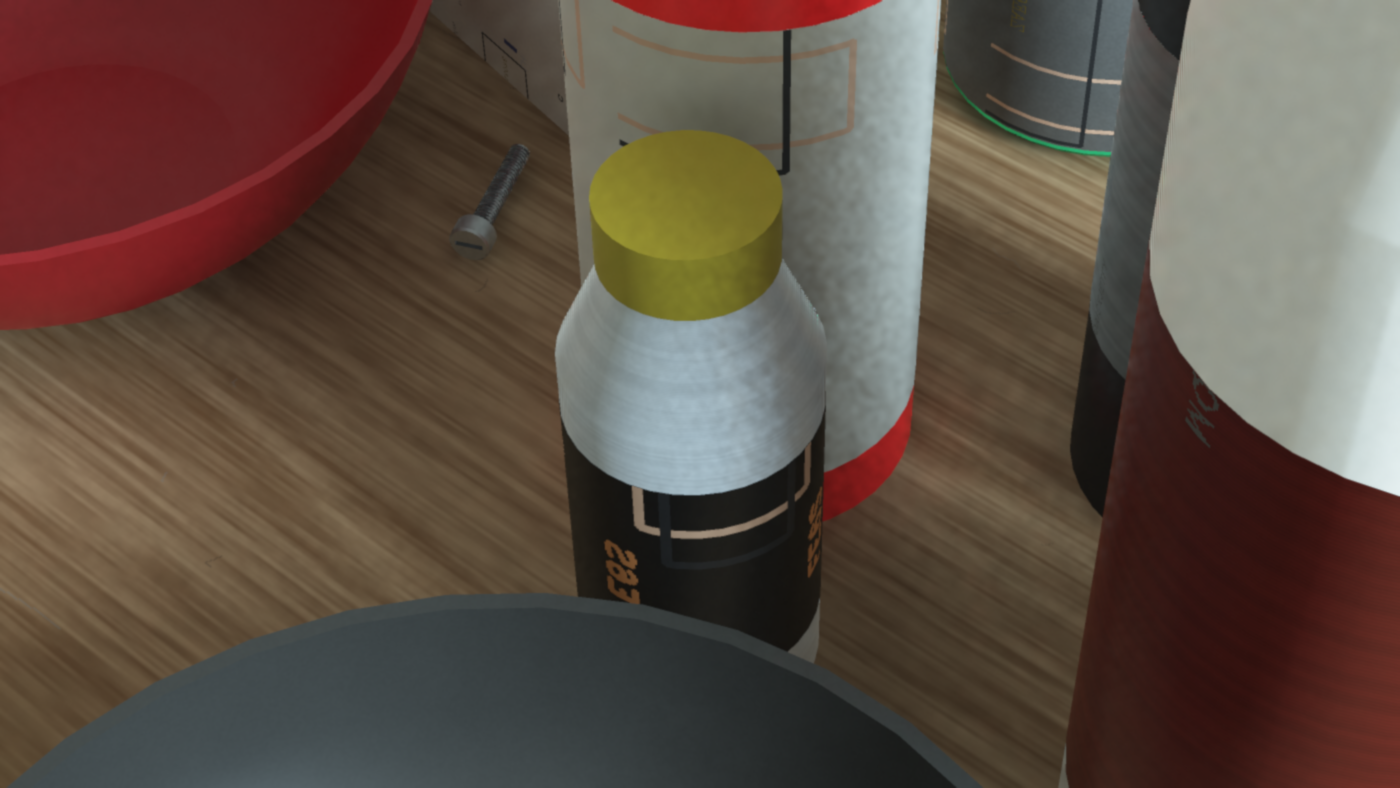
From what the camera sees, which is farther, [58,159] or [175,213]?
[58,159]

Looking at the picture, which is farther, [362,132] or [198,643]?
[362,132]

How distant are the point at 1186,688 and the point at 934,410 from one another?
0.563ft

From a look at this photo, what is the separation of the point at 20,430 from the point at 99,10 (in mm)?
130

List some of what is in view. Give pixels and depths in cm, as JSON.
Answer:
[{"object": "bottle", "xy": [695, 395], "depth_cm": 36.3}]

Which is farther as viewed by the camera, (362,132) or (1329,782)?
(362,132)

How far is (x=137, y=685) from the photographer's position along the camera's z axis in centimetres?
43.4

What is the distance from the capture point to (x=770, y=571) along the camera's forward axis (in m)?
0.40

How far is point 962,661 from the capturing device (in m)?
0.43

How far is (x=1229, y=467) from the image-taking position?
0.915 feet

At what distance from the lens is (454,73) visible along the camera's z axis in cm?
55.5

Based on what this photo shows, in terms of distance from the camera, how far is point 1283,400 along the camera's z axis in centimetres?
26.5

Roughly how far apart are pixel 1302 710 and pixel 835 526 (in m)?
0.17

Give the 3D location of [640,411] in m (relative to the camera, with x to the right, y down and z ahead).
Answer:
(-0.009, 0.003, 0.366)

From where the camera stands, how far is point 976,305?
498 millimetres

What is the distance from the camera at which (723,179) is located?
0.36 m

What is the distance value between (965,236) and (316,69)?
6.10 inches

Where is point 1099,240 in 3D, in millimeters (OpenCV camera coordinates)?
(74, -28, 428)
